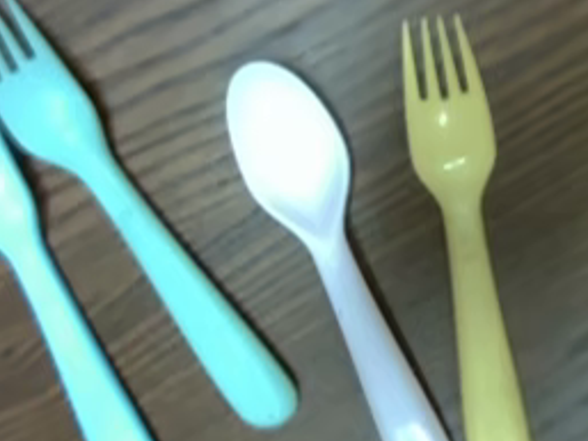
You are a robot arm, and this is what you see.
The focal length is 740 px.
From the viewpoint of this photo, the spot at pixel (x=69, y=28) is 24.2 cm away.
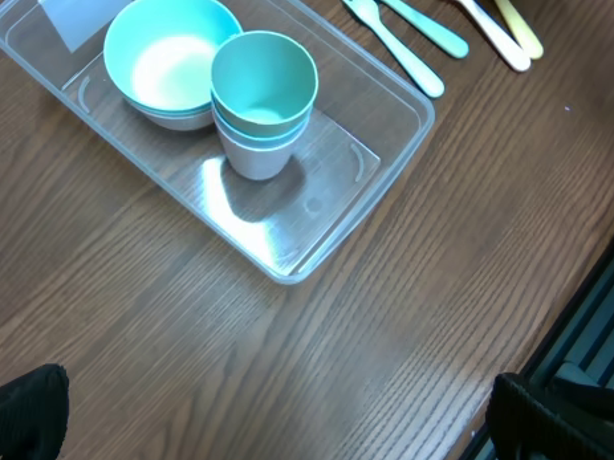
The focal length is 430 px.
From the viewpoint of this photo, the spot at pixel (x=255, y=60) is 32.9 cm away.
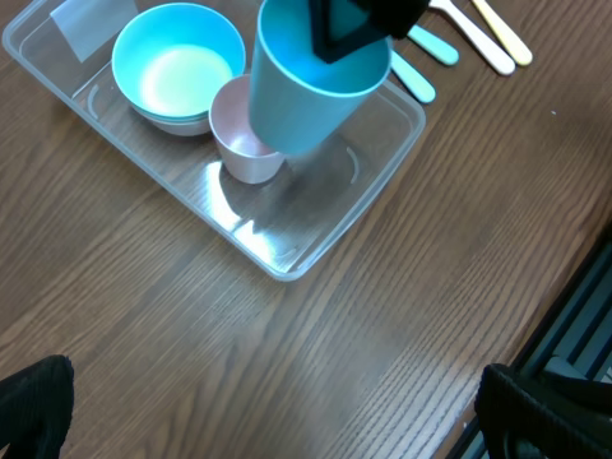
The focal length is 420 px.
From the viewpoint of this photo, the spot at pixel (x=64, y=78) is 38.9 cm away.
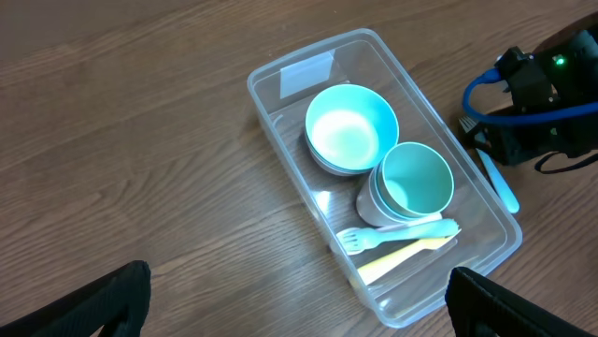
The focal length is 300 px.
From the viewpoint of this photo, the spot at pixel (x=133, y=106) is 43.8 cm away.
